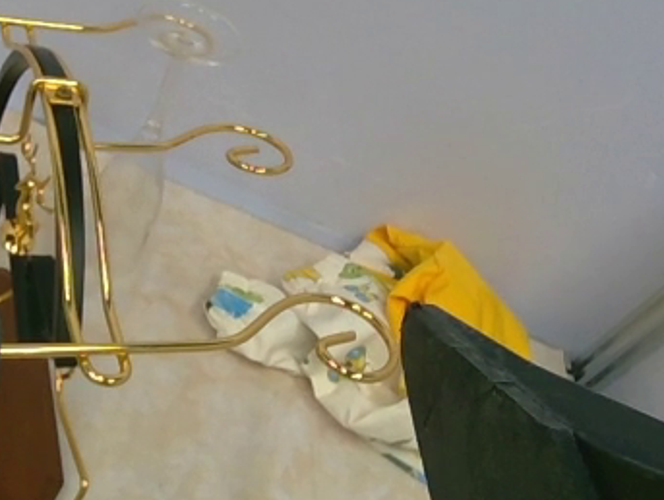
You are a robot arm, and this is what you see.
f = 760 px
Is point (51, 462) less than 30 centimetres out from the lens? No.
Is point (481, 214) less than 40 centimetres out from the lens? No.
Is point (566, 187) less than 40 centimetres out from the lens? No.
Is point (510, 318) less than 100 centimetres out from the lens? Yes.
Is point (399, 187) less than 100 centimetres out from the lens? Yes.
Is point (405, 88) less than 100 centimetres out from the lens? Yes.
